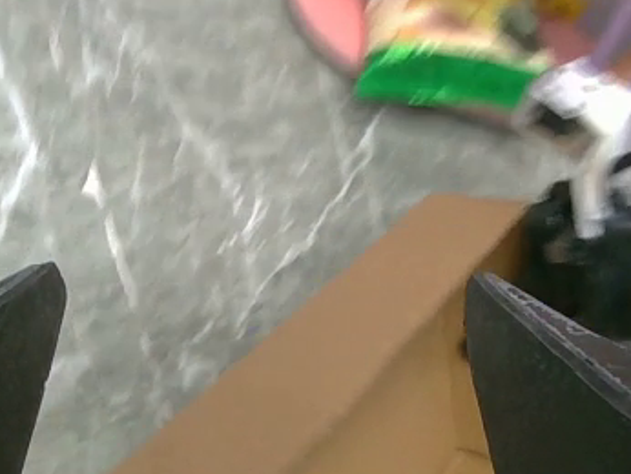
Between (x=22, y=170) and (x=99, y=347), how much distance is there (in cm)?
11.8

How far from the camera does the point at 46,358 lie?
140 mm

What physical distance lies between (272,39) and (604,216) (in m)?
0.334

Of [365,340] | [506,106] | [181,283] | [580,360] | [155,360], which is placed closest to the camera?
[580,360]

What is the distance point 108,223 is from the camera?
1.415 ft

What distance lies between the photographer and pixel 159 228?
447 mm

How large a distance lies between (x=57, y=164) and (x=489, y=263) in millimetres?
266

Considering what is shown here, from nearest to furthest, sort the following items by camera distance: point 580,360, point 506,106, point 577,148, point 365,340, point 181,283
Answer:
point 580,360 → point 365,340 → point 577,148 → point 181,283 → point 506,106

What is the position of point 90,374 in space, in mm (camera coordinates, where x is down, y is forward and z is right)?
(74, 384, -121)

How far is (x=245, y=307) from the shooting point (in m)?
0.451

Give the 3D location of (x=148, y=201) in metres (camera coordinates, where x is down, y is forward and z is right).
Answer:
(-0.023, 0.453, -0.107)

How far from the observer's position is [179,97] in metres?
0.507

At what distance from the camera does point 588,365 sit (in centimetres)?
9.5

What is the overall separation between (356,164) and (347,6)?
14.7cm

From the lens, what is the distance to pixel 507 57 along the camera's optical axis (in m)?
0.563

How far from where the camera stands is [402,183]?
57.6cm

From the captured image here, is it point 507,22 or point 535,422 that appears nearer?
point 535,422

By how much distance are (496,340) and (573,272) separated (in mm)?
227

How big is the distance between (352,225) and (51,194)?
0.215 meters

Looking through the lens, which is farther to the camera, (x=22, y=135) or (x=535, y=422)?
(x=22, y=135)

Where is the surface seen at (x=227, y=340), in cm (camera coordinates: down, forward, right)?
(6.2, 43.4, -5.4)

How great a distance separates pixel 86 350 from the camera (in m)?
0.389

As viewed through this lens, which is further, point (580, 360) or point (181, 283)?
point (181, 283)
